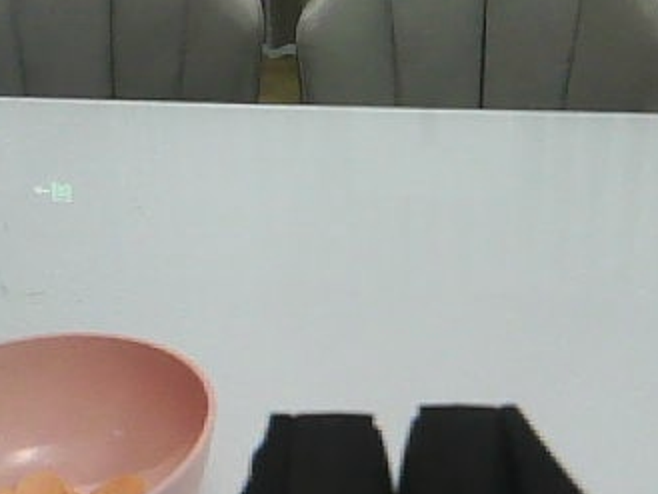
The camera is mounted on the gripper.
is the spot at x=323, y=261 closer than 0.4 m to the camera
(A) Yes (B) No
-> (B)
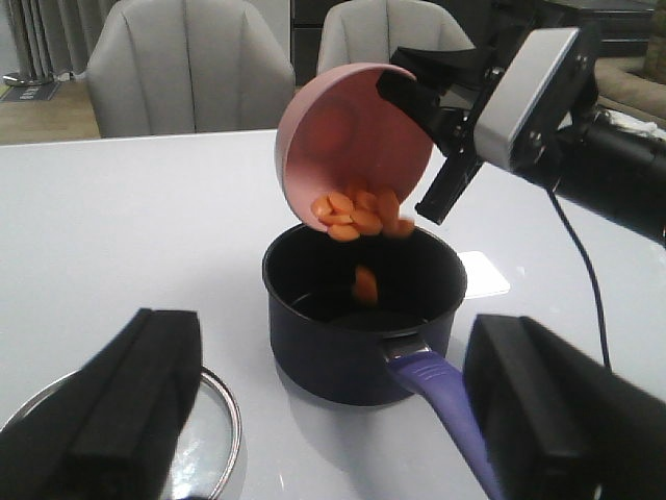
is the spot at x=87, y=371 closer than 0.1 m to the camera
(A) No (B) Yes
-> (B)
